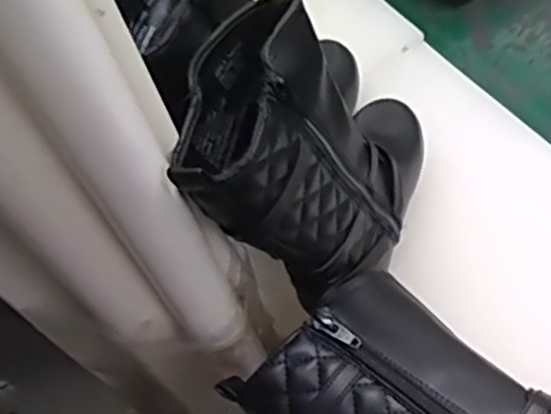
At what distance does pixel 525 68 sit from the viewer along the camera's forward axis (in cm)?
59.9

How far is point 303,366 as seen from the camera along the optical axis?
34.1 cm

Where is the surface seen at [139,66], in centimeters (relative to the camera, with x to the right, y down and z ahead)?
(-5.0, -5.4, 28.9)

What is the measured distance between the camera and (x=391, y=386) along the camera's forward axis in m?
0.333

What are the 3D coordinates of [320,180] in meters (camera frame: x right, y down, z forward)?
(0.024, -0.013, 0.353)

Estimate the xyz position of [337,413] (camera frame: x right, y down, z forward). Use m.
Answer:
(0.031, 0.098, 0.330)

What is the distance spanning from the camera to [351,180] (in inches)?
15.02

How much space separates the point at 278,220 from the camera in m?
0.330

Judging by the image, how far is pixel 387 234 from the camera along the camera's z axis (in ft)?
1.401

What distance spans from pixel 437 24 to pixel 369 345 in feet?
1.337

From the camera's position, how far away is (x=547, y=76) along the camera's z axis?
58.9cm

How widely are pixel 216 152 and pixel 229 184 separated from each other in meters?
0.040

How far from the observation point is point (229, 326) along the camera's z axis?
382 millimetres

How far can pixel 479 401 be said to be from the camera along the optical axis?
0.325 meters
